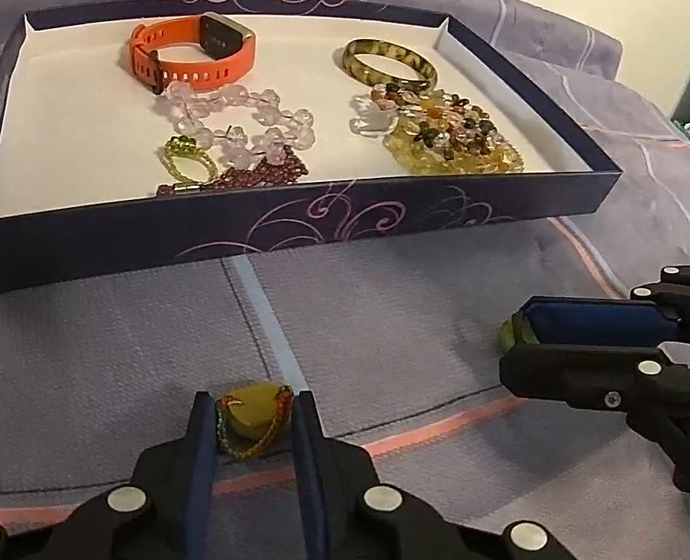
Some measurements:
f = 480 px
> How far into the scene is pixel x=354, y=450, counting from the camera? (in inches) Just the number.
3.8
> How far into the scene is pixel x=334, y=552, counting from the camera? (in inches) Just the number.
2.8
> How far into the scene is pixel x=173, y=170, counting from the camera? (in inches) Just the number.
7.0
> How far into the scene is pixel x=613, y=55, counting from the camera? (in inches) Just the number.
20.6
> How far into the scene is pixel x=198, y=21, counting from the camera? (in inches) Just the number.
9.5
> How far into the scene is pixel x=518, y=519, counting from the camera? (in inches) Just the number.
5.0
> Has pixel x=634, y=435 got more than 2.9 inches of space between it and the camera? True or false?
True.
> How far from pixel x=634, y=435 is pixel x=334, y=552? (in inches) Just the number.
5.8
